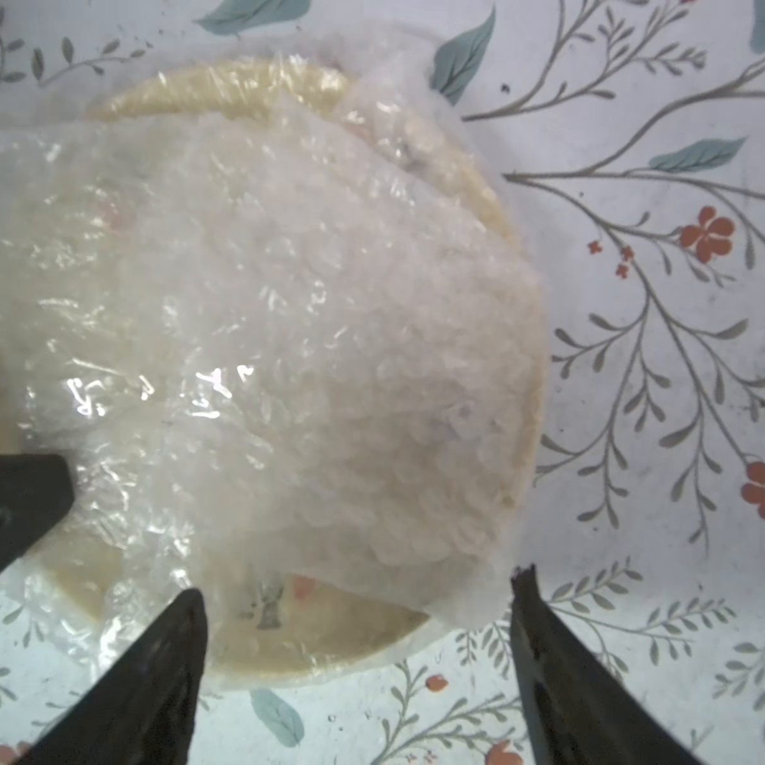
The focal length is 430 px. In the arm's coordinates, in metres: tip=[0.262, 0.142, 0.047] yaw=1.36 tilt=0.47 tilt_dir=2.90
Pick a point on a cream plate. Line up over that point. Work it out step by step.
Cream plate: pixel (347, 645)
Where the gripper would land: (360, 564)
Offset right in the image: about -0.003 m
Offset up in the image: about -0.022 m
Image right, in the arm's axes = (cos(yaw), sin(yaw)) = (cos(1.36), sin(1.36)) = (0.209, 0.978)
Image up, in the arm's axes = (-sin(yaw), cos(yaw)) = (-0.978, 0.209)
Move = offset right * image right + offset up * image up = -0.003 * (0.209, 0.978) + (-0.022) * (-0.978, 0.209) = (0.021, -0.008) m
Target = tip + move = (0.262, 0.142) + (0.021, -0.008) = (0.283, 0.134) m
Distance to move = sqrt(0.021^2 + (-0.008)^2) = 0.022 m
Lined up to begin with (within 0.02 m)? 0.022 >= 0.02, so no
